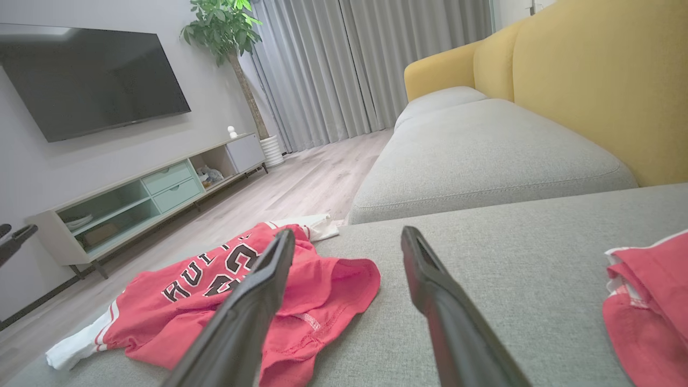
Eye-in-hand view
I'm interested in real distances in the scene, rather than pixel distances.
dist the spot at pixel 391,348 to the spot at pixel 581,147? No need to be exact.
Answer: As the crow flies, the spot at pixel 391,348 to the spot at pixel 581,147 is 0.6 metres.
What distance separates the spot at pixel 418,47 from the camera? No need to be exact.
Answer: Looking through the camera, the spot at pixel 418,47 is about 3.1 metres away.
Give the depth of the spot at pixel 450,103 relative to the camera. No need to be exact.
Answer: The distance between the camera and the spot at pixel 450,103 comes out to 1.6 metres.
